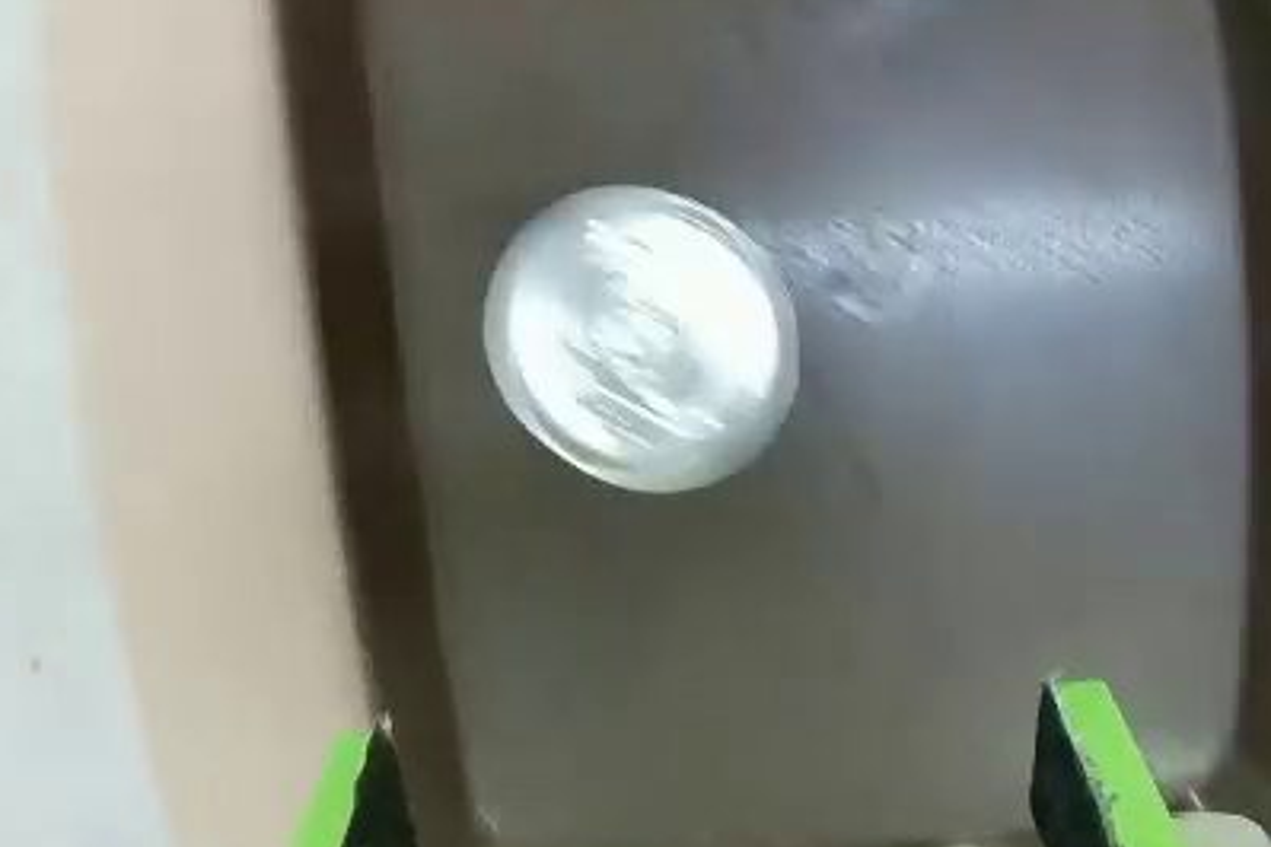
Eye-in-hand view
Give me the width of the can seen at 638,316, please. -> 56 mm
